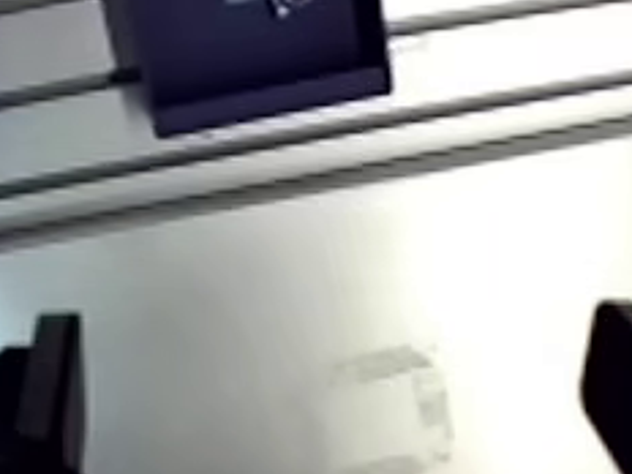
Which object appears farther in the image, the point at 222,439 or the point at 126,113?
the point at 222,439

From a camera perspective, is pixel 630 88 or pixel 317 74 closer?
pixel 317 74

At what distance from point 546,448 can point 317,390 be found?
166 mm

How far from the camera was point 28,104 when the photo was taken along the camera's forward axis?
537 millimetres

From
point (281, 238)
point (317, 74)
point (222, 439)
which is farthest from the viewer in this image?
point (222, 439)

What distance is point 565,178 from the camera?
1.953 ft

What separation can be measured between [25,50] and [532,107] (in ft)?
0.927

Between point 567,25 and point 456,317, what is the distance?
0.182 m

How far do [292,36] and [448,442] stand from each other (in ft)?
0.913

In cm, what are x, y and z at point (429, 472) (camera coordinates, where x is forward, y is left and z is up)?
(66.3, -7.5, -15.1)

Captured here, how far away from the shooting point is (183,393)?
609 mm

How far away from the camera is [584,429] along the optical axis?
0.670 meters

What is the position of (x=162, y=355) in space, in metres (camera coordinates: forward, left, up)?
(0.597, 0.088, -0.068)

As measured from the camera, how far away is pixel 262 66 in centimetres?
54.6

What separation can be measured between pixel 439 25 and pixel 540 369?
0.740ft

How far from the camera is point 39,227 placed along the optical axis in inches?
22.23

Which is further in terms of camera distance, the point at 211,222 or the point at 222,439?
the point at 222,439

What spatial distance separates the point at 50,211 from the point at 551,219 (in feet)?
0.943

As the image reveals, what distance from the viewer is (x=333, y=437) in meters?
0.638

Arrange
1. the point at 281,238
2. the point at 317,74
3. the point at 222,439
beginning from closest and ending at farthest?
1. the point at 317,74
2. the point at 281,238
3. the point at 222,439

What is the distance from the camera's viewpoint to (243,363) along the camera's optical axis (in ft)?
1.994

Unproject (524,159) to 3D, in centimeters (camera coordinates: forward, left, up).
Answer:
(58.7, -11.9, 4.3)

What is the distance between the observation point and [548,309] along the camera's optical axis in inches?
24.70
